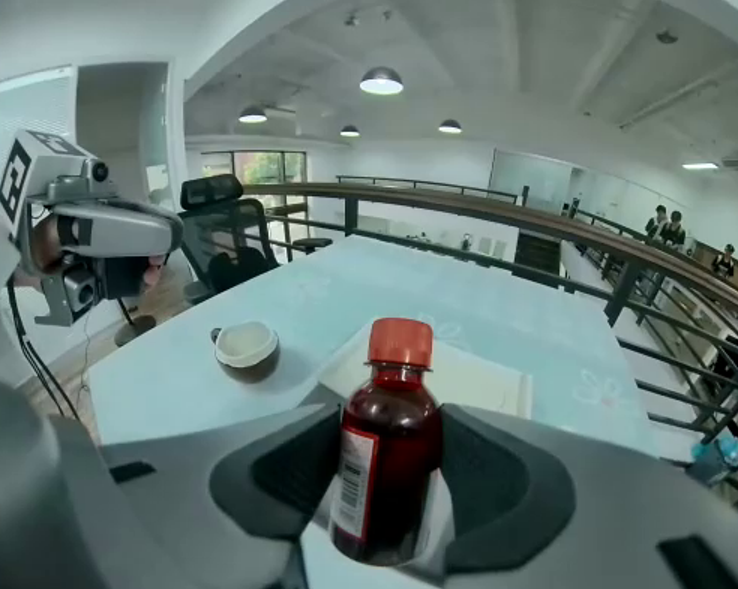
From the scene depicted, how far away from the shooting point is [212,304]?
524mm

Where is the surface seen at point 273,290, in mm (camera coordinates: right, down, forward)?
(-259, -12, 595)

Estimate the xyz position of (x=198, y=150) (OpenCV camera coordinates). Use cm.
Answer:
(-382.9, -313.7, 387.9)

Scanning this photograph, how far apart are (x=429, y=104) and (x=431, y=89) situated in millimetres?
380

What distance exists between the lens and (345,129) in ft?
17.60

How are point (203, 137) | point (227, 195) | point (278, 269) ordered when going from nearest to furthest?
point (278, 269)
point (227, 195)
point (203, 137)

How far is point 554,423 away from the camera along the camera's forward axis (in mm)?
262

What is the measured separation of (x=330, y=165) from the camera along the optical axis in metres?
6.74

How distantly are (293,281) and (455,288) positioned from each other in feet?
1.54

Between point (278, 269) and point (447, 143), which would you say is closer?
point (278, 269)

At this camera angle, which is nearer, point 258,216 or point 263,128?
point 258,216

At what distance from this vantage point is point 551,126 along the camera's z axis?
3.62 m

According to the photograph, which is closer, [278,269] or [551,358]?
[551,358]

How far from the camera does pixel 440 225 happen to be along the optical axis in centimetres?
568.4

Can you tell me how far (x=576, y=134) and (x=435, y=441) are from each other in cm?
711.4

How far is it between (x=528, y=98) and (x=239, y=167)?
7.23 metres

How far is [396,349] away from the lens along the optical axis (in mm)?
101

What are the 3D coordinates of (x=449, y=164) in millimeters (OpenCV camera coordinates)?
(2188, -3648, 5502)

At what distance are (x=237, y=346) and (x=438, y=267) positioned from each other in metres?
0.64

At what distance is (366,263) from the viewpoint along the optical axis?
760 mm

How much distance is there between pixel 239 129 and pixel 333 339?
19.396 ft

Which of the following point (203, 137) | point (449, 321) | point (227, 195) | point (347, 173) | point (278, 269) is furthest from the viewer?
point (347, 173)

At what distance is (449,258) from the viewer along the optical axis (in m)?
0.83
